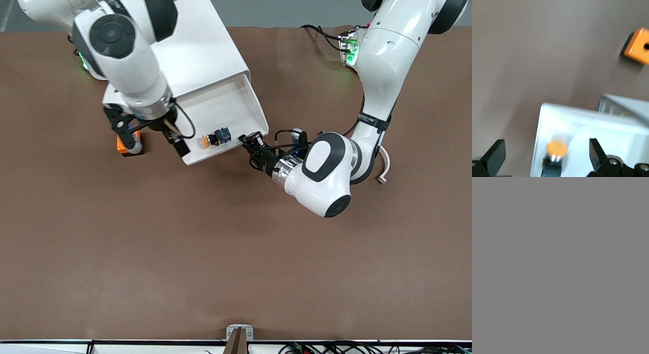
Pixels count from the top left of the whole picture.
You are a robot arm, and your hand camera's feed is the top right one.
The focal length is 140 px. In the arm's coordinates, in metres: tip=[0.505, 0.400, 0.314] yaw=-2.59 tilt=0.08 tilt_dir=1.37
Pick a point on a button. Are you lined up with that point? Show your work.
Button: at (556, 148)
Where the gripper would land: (552, 114)
Gap right in the picture ~ 0.007 m
Gap up in the picture ~ -0.063 m
Picture right, in the arm's axes = (cos(yaw), sin(yaw)) = (cos(-2.59), sin(-2.59)) = (-0.852, -0.524)
Picture up, in the arm's axes = (-sin(yaw), cos(yaw)) = (0.524, -0.852)
Move = gap right * picture right + gap up * picture up = 0.007 * (-0.852, -0.524) + (-0.063) * (0.524, -0.852) = (-0.039, 0.050) m
Goal = tip + move = (0.505, 0.400) + (-0.039, 0.050) = (0.466, 0.450) m
Distance to move = sqrt((-0.039)**2 + 0.050**2) = 0.063 m
Lined up (within 0.02 m)? 0.063 >= 0.02, so no
